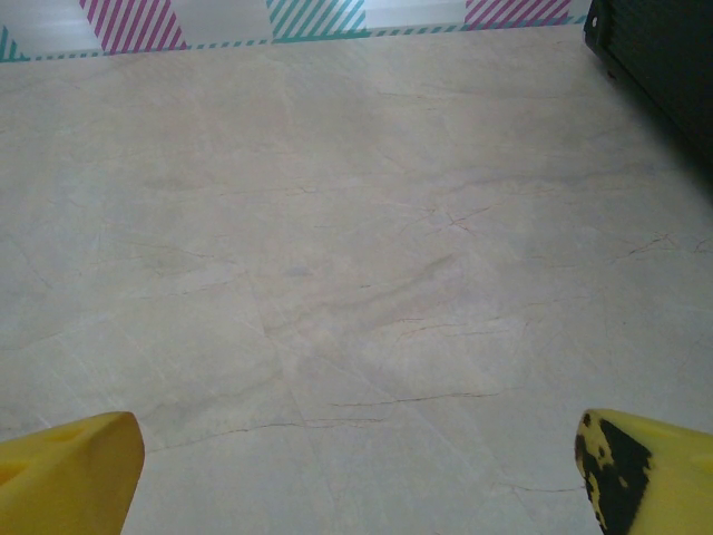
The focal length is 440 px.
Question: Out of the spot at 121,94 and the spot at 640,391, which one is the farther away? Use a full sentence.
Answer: Of the spot at 121,94 and the spot at 640,391, the camera is farther from the spot at 121,94.

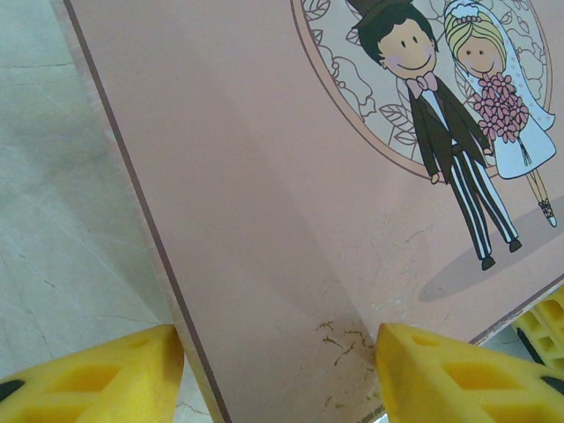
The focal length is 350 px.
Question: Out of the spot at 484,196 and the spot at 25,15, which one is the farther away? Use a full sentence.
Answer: Of the spot at 484,196 and the spot at 25,15, the camera is farther from the spot at 25,15.

